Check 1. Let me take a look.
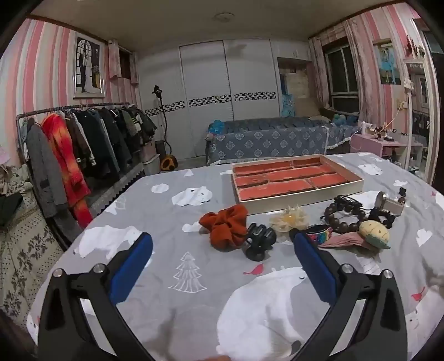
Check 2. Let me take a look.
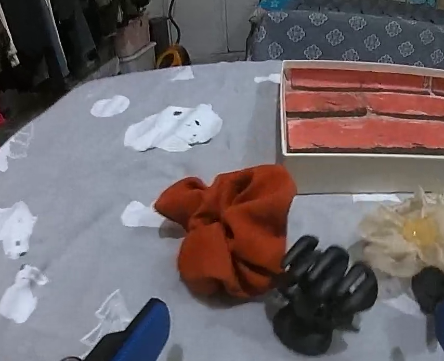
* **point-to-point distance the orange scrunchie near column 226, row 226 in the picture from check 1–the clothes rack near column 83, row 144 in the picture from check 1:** 54.7 in
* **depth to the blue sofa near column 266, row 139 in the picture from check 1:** 62.3 in
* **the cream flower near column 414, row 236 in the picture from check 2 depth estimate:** 5.8 in
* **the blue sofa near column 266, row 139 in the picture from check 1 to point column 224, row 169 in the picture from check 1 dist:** 44.7 in
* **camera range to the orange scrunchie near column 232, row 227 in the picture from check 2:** 5.9 in
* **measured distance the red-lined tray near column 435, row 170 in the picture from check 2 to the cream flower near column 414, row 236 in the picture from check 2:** 3.2 in
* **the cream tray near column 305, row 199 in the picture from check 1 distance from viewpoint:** 13.1 in
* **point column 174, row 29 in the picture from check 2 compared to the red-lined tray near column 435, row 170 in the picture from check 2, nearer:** the red-lined tray near column 435, row 170 in the picture from check 2
